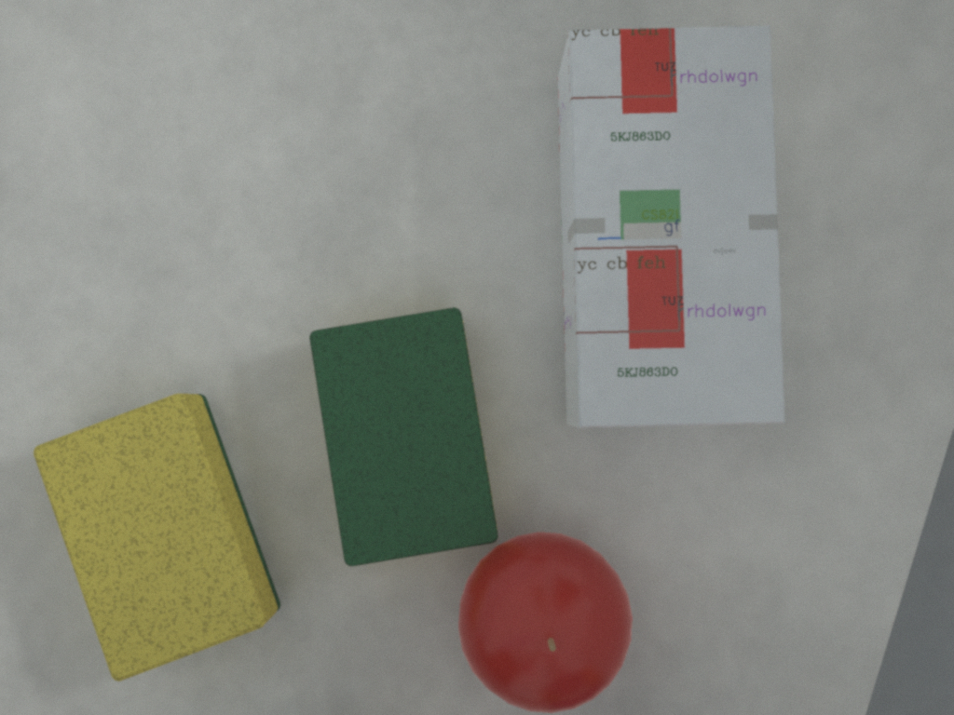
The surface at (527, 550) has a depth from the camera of 0.387 metres.
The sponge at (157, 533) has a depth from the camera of 0.405 metres.
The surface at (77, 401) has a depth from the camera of 0.443 metres.
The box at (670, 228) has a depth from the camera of 0.386 metres.
